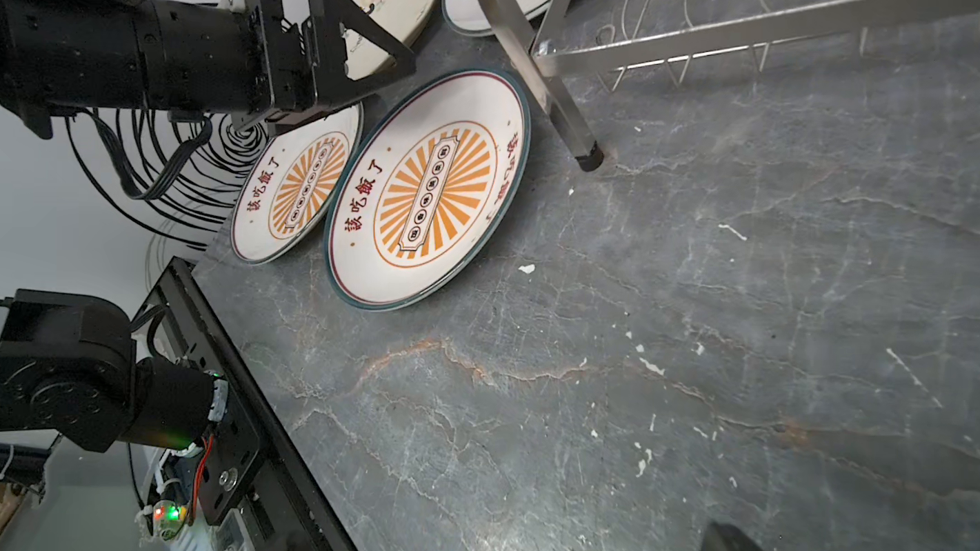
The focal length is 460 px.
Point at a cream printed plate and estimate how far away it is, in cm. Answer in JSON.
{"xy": [425, 189], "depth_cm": 37.4}
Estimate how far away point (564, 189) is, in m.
0.297
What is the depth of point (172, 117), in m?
0.273
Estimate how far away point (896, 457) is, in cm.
16.3
